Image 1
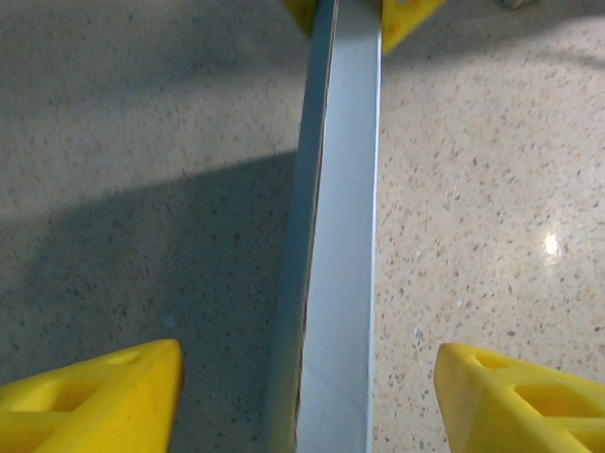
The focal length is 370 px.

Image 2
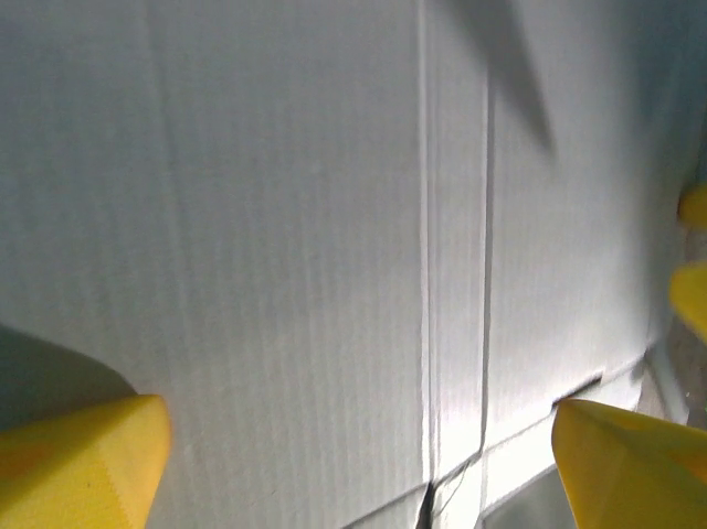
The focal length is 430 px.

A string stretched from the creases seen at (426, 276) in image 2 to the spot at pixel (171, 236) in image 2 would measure 3 inches.
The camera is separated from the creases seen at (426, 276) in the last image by 5 inches.
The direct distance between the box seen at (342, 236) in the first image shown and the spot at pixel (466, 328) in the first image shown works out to 7 inches.
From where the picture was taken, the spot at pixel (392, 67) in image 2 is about 5 inches away.
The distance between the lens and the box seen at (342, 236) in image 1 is 5 inches.
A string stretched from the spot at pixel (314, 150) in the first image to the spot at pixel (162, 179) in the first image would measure 8 inches.
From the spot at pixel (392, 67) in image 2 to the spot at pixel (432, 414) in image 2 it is 4 inches.
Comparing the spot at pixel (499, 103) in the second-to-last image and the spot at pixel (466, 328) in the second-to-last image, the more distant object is the spot at pixel (499, 103) in the second-to-last image.
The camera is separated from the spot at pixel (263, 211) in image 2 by 4 inches.
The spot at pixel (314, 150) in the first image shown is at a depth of 5 inches.
